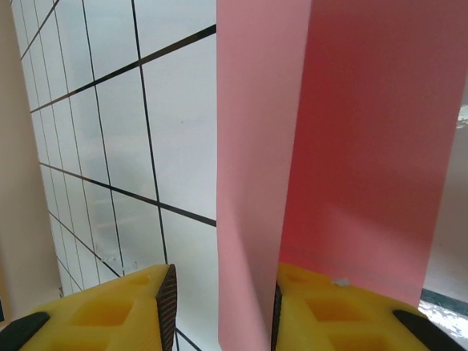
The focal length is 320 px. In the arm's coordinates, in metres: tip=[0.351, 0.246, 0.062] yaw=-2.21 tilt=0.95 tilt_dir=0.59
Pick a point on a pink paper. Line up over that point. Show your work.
Pink paper: at (386, 62)
Going straight down, the gripper lands at: (319, 234)
Error right in the picture ~ 0.021 m
Error up in the picture ~ 0.062 m
Picture right, in the arm's axes = (cos(yaw), sin(yaw)) = (cos(-2.21), sin(-2.21)) = (-0.597, -0.803)
Picture up, in the arm's axes = (-sin(yaw), cos(yaw)) = (0.803, -0.597)
Move = error right * picture right + error up * picture up = 0.021 * (-0.597, -0.803) + 0.062 * (0.803, -0.597) = (0.037, -0.054) m
Target = tip + move = (0.351, 0.246) + (0.037, -0.054) = (0.388, 0.192) m
Distance to move = sqrt(0.037**2 + (-0.054)**2) = 0.065 m
Already lined up (within 0.02 m)? 0.065 >= 0.02, so no
